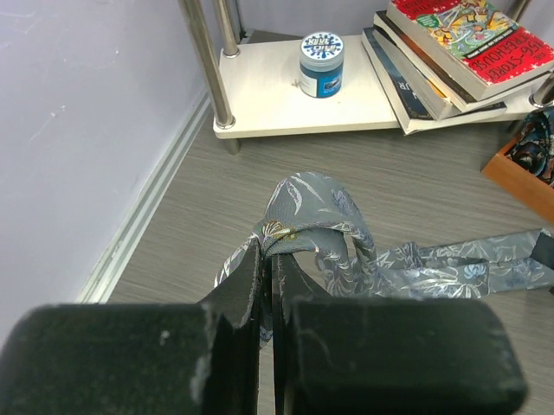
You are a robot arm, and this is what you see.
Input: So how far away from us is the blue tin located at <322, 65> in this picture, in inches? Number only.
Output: 18.4
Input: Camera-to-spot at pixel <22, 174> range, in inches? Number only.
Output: 15.4
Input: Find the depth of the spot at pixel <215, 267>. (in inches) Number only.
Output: 18.8
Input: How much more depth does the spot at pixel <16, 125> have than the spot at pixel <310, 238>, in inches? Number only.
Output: 9.1
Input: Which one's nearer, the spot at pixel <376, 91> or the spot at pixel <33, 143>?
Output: spot at pixel <33, 143>
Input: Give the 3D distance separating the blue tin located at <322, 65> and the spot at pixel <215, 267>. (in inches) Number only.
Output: 12.6
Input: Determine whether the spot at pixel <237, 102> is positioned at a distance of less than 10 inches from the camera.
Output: no
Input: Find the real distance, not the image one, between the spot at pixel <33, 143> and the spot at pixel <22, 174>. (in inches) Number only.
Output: 1.5
